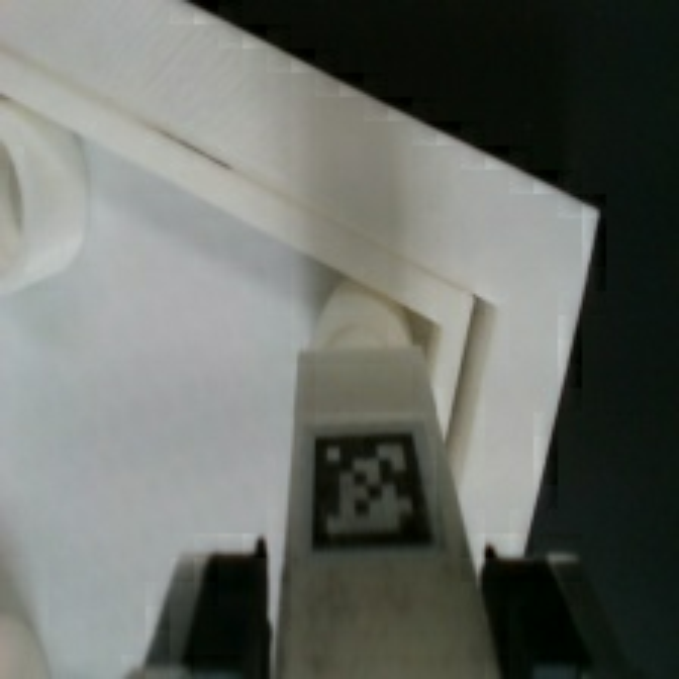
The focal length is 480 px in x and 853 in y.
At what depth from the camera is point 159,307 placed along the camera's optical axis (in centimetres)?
16.4

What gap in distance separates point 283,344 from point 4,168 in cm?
9.0

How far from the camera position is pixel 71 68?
0.13 m

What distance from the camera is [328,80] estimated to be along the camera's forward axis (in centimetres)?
12.5

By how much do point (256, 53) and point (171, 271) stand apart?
59 mm

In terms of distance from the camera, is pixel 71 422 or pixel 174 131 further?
pixel 71 422

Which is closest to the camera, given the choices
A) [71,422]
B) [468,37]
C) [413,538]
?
[413,538]

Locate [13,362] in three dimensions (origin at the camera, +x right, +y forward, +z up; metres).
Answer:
(-0.119, 0.172, -0.006)

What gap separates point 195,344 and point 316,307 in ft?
0.14

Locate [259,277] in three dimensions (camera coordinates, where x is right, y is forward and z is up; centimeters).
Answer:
(-2.8, 15.9, 1.1)

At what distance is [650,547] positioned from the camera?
0.531 feet

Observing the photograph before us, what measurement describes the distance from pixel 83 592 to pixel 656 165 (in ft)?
0.70

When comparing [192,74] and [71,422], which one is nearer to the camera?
[192,74]

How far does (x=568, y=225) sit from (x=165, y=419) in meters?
0.13

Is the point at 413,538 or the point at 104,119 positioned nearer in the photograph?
the point at 413,538

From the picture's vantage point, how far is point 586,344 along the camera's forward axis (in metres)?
0.15

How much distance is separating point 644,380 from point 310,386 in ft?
0.39

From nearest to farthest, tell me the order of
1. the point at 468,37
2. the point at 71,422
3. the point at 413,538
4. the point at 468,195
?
the point at 413,538 < the point at 468,195 < the point at 468,37 < the point at 71,422

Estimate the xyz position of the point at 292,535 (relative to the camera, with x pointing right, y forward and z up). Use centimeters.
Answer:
(-0.8, 7.7, -1.8)

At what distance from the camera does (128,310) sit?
0.17 meters

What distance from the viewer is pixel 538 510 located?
0.538 ft

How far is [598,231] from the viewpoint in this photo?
0.491ft

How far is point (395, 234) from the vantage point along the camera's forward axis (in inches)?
5.06
